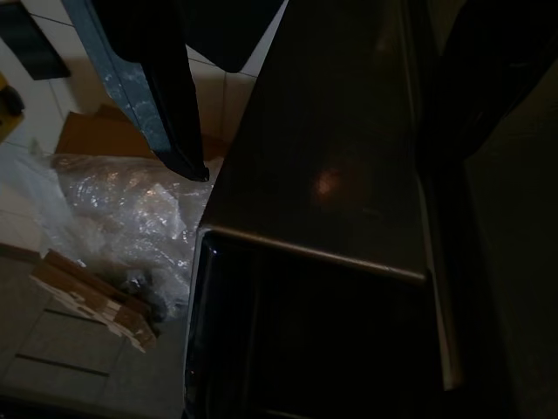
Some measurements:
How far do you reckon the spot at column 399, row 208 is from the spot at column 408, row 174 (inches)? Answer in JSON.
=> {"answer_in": 0.5}
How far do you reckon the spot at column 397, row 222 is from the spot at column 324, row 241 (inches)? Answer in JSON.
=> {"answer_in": 0.8}
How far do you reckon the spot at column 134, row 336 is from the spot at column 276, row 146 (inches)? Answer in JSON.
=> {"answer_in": 39.5}
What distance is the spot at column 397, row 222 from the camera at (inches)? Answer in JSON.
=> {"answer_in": 3.4}
